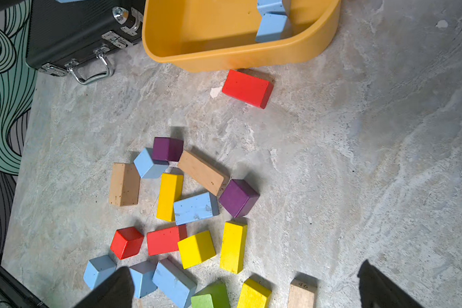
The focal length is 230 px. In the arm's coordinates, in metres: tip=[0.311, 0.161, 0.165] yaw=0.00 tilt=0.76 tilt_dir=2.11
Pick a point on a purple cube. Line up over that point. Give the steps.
Purple cube: at (168, 146)
Where the gripper would land: (309, 227)
Offset right in the picture ≈ -0.176 m
Offset up in the picture ≈ 0.088 m
Picture right, in the arm's axes = (cos(yaw), sin(yaw)) = (cos(0.00), sin(0.00)) = (1.000, 0.000)
Picture up, in the arm's axes = (-sin(yaw), cos(yaw)) = (0.000, 1.000)
Move = offset right × picture right + offset up × picture up = -0.176 × (1.000, 0.000) + 0.088 × (0.000, 1.000) = (-0.176, 0.088) m
Goal = tip + move = (0.311, 0.161) + (-0.176, 0.088) = (0.135, 0.249) m
Length of the move = √((-0.176)² + 0.088²) = 0.197 m
Already lined up (within 0.02 m)? 0.197 ≥ 0.02, so no
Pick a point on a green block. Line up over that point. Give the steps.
Green block: at (211, 305)
Where the gripper would land: (309, 227)
Offset right in the picture ≈ -0.103 m
Offset up in the picture ≈ -0.082 m
Picture right, in the arm's axes = (cos(yaw), sin(yaw)) = (cos(0.00), sin(0.00)) = (1.000, 0.000)
Picture up, in the arm's axes = (-sin(yaw), cos(yaw)) = (0.000, 1.000)
Move = offset right × picture right + offset up × picture up = -0.103 × (1.000, 0.000) + (-0.082) × (0.000, 1.000) = (-0.103, -0.082) m
Goal = tip + move = (0.311, 0.161) + (-0.103, -0.082) = (0.208, 0.079) m
Length of the move = √((-0.103)² + (-0.082)²) = 0.132 m
Already lined up (within 0.02 m)? 0.132 ≥ 0.02, so no
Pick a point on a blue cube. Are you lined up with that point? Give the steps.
Blue cube: at (100, 267)
Where the gripper would land: (309, 227)
Offset right in the picture ≈ -0.303 m
Offset up in the picture ≈ -0.074 m
Picture right, in the arm's axes = (cos(yaw), sin(yaw)) = (cos(0.00), sin(0.00)) = (1.000, 0.000)
Picture up, in the arm's axes = (-sin(yaw), cos(yaw)) = (0.000, 1.000)
Move = offset right × picture right + offset up × picture up = -0.303 × (1.000, 0.000) + (-0.074) × (0.000, 1.000) = (-0.303, -0.074) m
Goal = tip + move = (0.311, 0.161) + (-0.303, -0.074) = (0.008, 0.087) m
Length of the move = √((-0.303)² + (-0.074)²) = 0.312 m
Lined up (within 0.02 m)? 0.312 ≥ 0.02, so no
